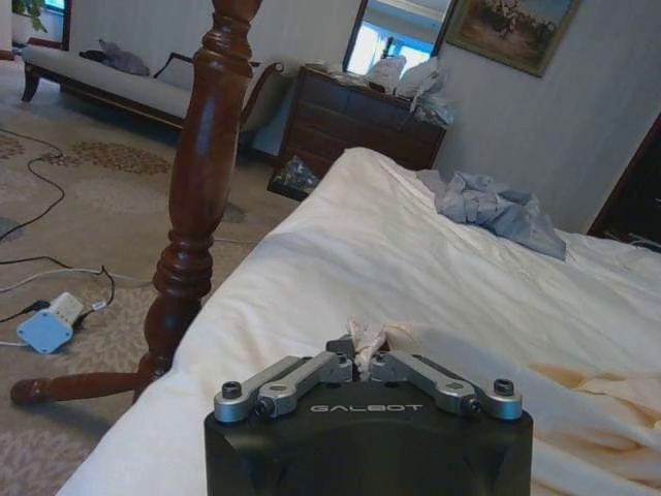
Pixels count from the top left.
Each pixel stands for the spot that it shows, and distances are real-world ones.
Q: How long would a straight line from point <469, 126> to point <44, 127> be?
A: Straight line: 3.13 m.
Q: How long would a straight line from point <533, 150> to point <89, 184> be?
A: Straight line: 3.27 m.
Q: How long would a straight line from point <627, 80> to point <71, 276> be?
A: Straight line: 3.92 m.
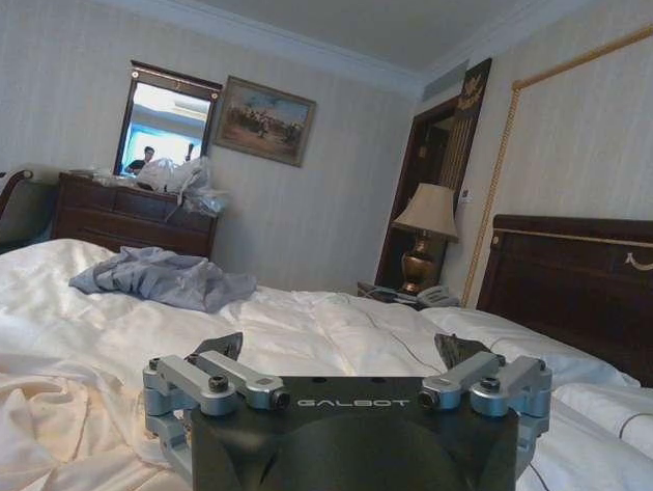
Q: How long would a straight line from point <501, 85> to point <345, 337> be?
A: Straight line: 2.22 m.
Q: How long would a straight line from point <87, 435> to point <353, 226> be?
A: Straight line: 3.49 m.
Q: How long would a straight line from point <277, 281> to point <57, 130> be?
A: Straight line: 2.24 m.
